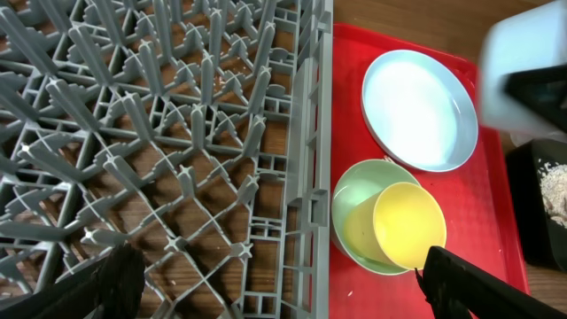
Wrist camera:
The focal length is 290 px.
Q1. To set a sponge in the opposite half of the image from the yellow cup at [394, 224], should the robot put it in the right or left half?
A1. Left.

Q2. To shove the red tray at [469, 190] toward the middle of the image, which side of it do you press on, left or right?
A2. Right.

